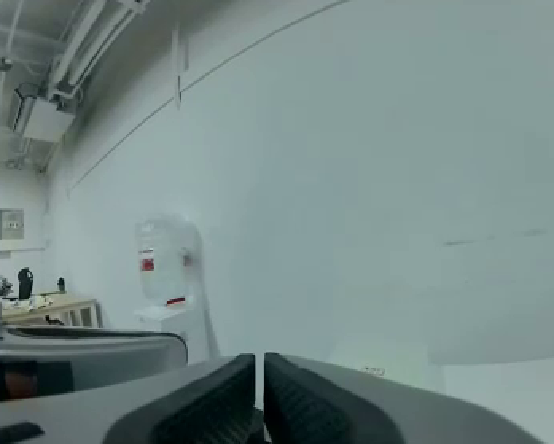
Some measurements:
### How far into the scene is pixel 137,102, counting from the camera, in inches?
About 62.6 inches.

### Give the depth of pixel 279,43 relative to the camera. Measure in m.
About 0.978 metres.

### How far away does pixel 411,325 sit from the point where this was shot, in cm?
About 72.1 centimetres.

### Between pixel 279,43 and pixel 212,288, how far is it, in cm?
About 123.4 centimetres.

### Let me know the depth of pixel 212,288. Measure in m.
About 1.169 metres.

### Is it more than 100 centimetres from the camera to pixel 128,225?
Yep.

